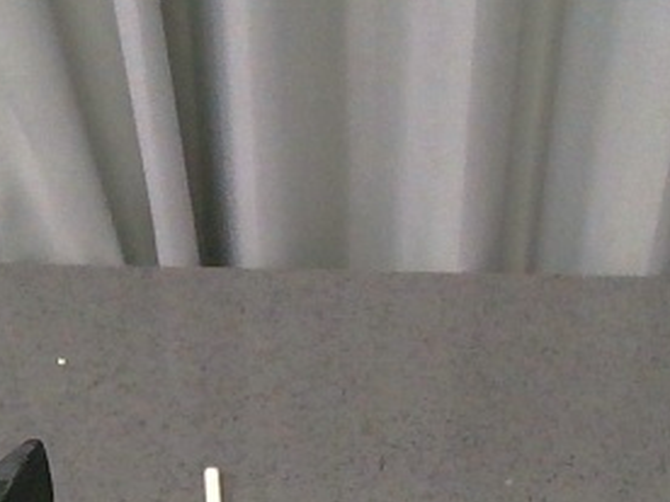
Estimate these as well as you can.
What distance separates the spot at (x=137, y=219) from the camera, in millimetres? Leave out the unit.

702

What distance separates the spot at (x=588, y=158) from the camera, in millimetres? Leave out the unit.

677

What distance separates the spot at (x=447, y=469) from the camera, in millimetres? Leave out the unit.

510

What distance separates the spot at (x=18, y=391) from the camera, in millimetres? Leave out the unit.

566

